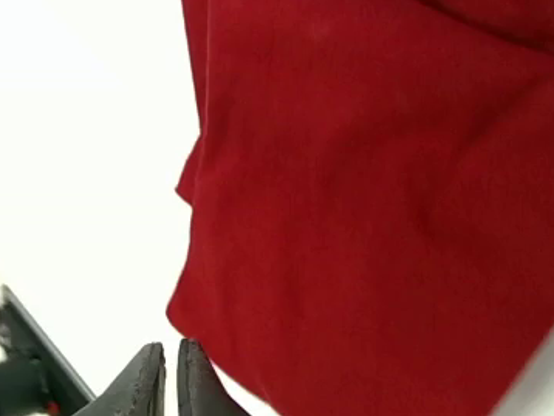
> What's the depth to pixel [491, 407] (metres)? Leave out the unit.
0.229
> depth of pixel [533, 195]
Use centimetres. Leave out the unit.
20.7
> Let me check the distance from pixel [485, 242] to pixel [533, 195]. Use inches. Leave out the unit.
0.9
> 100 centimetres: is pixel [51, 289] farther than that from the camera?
no
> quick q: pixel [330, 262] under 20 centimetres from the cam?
no
